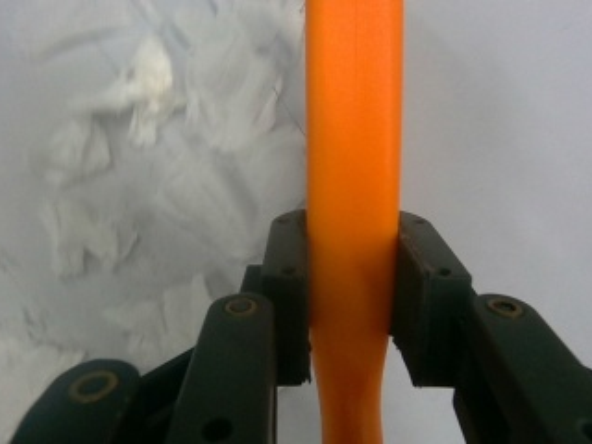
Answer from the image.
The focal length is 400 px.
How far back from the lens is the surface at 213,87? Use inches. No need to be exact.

8

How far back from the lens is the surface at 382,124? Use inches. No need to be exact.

3

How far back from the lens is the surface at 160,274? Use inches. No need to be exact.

7

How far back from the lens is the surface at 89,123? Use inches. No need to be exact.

7

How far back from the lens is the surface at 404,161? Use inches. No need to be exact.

7

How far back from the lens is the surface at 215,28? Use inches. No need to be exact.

8

